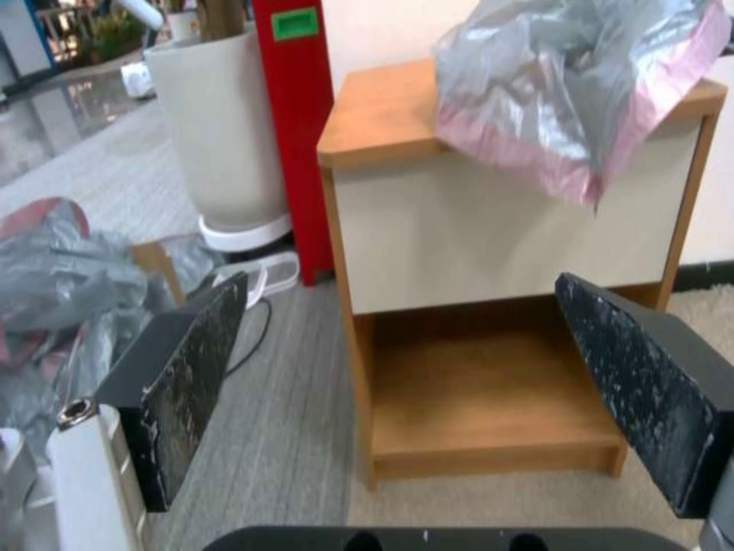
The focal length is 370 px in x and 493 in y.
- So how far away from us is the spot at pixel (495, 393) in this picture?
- I'd estimate 615 mm.
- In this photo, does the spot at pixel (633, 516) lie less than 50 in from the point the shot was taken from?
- yes
